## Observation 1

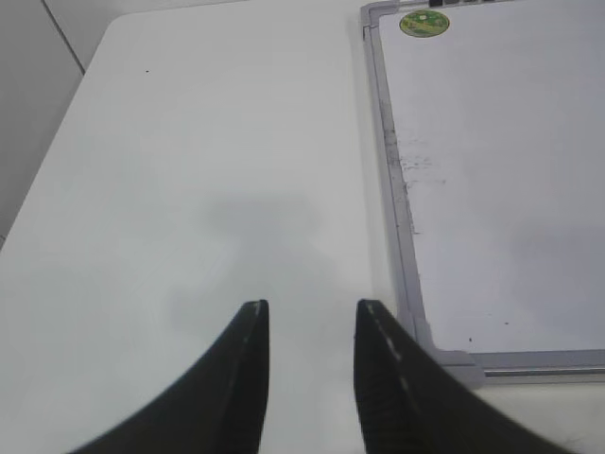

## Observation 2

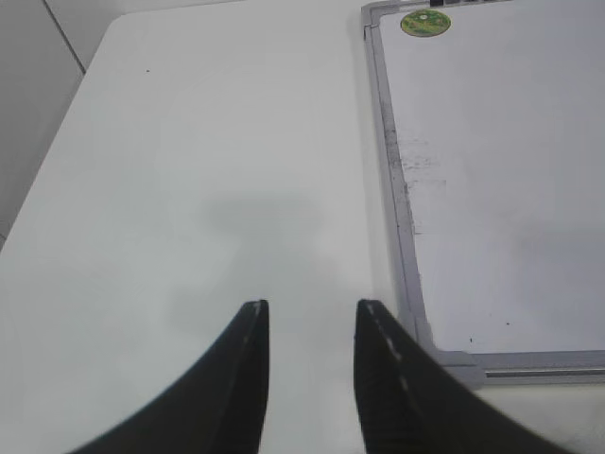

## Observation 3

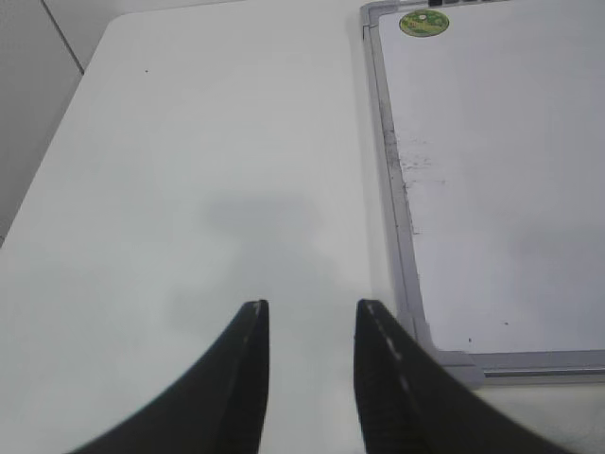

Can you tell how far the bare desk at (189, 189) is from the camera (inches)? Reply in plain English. Maybe 16 inches.
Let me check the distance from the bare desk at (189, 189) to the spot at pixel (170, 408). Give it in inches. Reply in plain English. roughly 14 inches
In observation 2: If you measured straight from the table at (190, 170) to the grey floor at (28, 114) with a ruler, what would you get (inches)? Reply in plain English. I get 9 inches.
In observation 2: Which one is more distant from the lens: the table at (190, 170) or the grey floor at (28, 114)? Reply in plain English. My answer is the grey floor.
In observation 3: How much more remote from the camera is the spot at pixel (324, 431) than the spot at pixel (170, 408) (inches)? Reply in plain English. I'd say 8 inches.
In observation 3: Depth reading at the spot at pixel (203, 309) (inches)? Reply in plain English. 13 inches from the camera.
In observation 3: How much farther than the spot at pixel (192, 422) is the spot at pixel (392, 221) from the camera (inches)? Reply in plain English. 12 inches.
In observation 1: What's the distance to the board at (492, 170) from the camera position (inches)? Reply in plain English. Roughly 15 inches.
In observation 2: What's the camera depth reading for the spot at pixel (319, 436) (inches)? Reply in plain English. It's 11 inches away.
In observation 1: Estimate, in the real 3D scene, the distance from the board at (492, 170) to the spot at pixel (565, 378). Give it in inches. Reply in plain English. Around 7 inches.
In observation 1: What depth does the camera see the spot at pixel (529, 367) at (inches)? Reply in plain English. Looks like 11 inches.
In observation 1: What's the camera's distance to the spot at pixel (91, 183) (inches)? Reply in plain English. The spot at pixel (91, 183) sits about 17 inches away.
